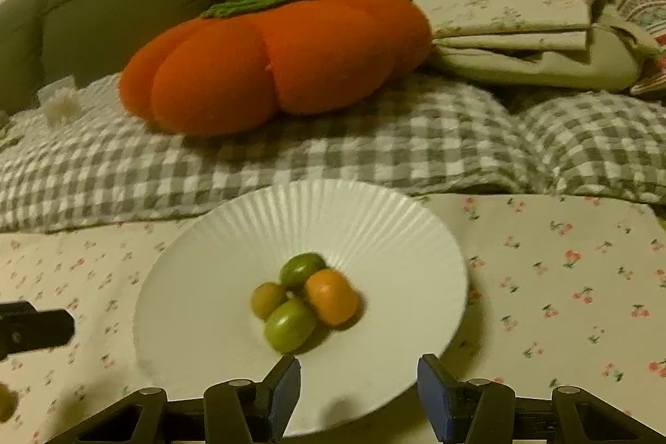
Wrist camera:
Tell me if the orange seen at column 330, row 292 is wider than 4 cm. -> No
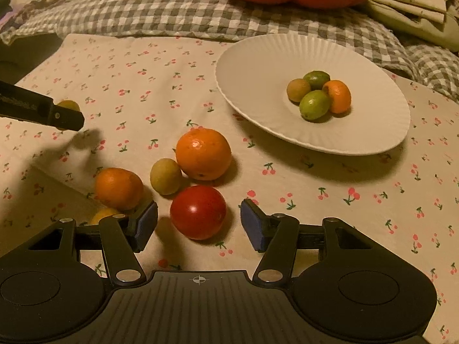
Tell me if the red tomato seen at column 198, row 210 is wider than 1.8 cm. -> Yes
